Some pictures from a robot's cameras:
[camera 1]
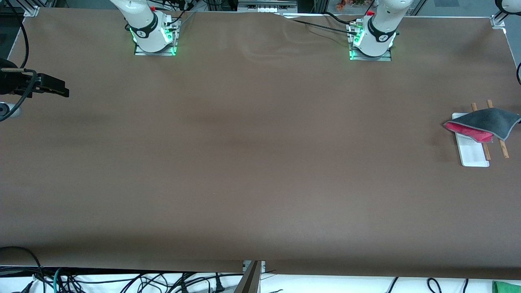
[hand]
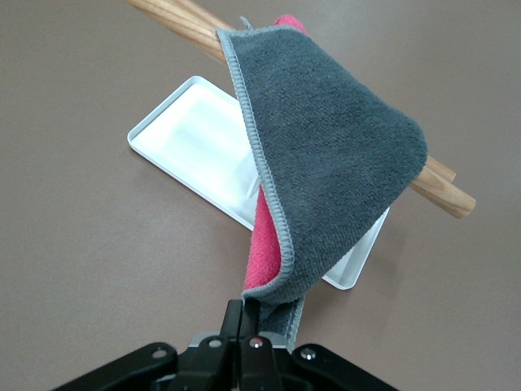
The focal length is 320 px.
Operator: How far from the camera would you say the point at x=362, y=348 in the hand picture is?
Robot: I'd say 10.0 in.
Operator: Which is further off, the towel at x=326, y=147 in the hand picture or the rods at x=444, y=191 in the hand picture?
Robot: the rods
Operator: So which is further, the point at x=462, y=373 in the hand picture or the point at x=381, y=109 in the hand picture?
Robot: The point at x=462, y=373 in the hand picture, it's more distant.
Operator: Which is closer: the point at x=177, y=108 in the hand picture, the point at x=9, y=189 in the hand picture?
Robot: I'd say the point at x=9, y=189 in the hand picture.
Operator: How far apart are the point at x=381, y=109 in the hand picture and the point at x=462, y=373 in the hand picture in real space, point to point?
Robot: I'd say 9.5 in.
